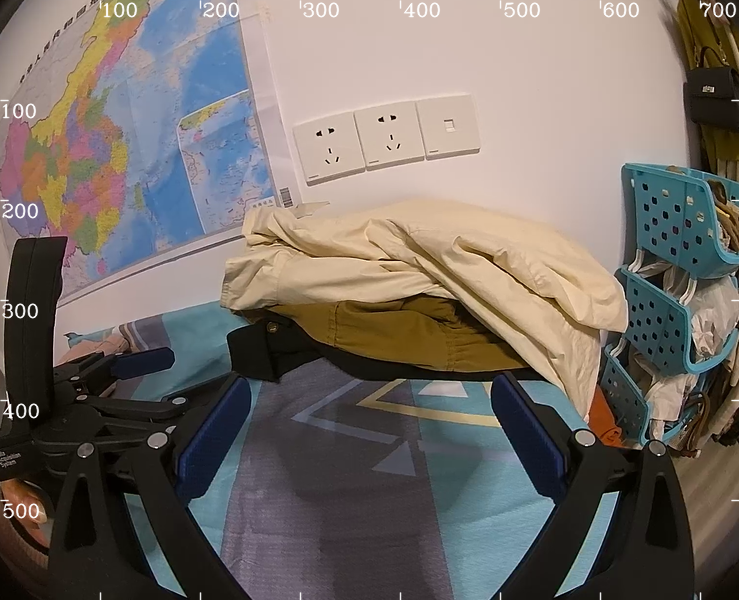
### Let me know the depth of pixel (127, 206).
About 0.369 meters from the camera.

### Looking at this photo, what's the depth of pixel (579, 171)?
The depth is 0.420 meters.

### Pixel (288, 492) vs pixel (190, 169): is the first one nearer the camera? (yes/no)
yes

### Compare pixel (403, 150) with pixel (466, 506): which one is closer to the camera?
Pixel (466, 506), it seems.

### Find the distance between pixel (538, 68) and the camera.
Approximately 0.333 meters.

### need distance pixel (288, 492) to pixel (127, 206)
Estimated: 0.497 meters.

